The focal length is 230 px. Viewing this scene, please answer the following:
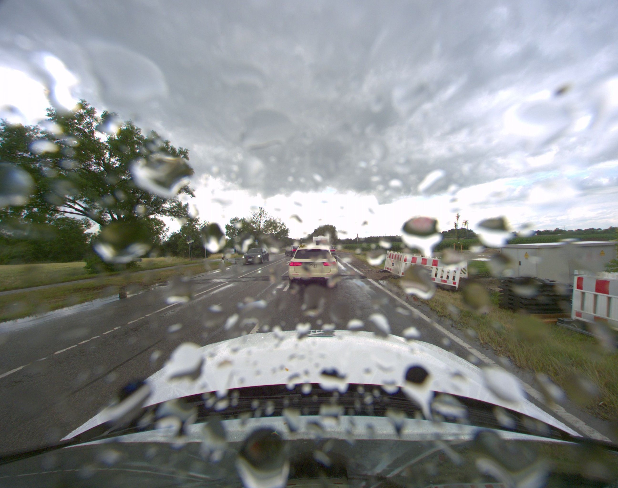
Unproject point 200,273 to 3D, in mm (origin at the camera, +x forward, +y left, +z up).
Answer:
(14837, 7211, -1985)

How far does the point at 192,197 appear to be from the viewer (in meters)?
21.1

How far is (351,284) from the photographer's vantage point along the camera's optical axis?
852 centimetres

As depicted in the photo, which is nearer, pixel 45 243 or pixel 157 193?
pixel 157 193

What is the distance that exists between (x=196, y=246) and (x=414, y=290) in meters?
61.4

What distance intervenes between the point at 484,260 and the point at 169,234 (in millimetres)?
77923

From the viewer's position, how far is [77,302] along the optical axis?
23.9 ft

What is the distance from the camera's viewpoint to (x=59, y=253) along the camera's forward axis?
212 feet

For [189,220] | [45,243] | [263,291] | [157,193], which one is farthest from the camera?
[45,243]

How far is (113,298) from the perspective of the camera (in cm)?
763

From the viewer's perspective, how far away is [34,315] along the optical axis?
248 inches

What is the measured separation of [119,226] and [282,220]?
6080 cm

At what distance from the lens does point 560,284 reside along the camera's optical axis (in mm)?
5437

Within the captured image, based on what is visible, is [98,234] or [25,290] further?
[98,234]

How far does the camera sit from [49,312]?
646 cm

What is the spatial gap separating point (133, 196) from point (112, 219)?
6.00 metres

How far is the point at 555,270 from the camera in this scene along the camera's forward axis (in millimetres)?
9394

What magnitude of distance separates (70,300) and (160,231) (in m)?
21.8

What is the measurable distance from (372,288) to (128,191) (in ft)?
62.8

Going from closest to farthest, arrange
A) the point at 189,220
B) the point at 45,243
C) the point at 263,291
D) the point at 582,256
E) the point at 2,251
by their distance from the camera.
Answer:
1. the point at 263,291
2. the point at 582,256
3. the point at 189,220
4. the point at 2,251
5. the point at 45,243

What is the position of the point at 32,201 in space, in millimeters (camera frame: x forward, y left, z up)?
(13534, 16448, 2357)

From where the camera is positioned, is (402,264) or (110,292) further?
(402,264)

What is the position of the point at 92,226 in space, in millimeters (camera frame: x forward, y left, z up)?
(22052, 21088, 1575)
